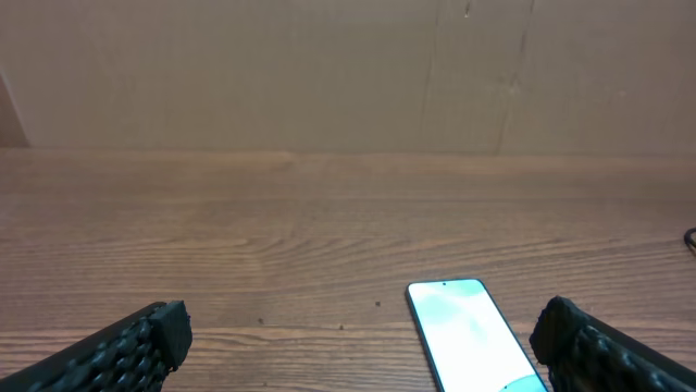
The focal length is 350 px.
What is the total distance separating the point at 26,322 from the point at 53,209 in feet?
0.64

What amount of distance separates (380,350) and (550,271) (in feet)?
0.69

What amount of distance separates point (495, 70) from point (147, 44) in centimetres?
53.5

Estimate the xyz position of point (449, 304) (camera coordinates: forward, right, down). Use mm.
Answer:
(312, 89, 95)

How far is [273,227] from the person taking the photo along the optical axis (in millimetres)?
419

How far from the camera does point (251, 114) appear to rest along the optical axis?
57.6 cm

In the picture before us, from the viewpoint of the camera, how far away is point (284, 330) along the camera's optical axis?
0.29m

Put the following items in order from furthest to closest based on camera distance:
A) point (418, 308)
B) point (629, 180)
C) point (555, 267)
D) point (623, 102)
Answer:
1. point (623, 102)
2. point (629, 180)
3. point (555, 267)
4. point (418, 308)

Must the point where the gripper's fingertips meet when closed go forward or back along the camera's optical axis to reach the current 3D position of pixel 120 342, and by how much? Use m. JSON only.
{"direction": "back", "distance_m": 0.030}

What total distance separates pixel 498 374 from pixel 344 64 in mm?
458

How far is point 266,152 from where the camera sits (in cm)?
59.8

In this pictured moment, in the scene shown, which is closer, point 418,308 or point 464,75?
point 418,308

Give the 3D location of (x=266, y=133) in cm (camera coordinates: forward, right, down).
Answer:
(59.3, -13.7, -10.7)

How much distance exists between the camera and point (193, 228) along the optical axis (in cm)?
41.1

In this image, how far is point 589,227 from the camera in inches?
17.35

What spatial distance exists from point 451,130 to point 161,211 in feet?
1.52

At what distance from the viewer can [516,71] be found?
0.56 metres

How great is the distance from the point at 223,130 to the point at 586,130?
62.8 cm

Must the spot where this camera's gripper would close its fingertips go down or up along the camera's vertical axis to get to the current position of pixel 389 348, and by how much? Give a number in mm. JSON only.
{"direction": "down", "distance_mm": 87}

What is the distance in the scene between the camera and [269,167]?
0.55 meters

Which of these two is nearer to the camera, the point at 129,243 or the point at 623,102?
the point at 129,243

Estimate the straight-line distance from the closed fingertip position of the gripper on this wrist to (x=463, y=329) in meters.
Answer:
0.23

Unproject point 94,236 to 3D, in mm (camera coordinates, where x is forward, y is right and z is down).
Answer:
(391, -285, 44)

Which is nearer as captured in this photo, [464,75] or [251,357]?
[251,357]

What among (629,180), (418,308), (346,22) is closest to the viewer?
(418,308)

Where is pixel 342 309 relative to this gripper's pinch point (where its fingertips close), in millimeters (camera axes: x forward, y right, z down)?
(219, -5, 66)

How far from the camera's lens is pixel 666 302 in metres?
0.33
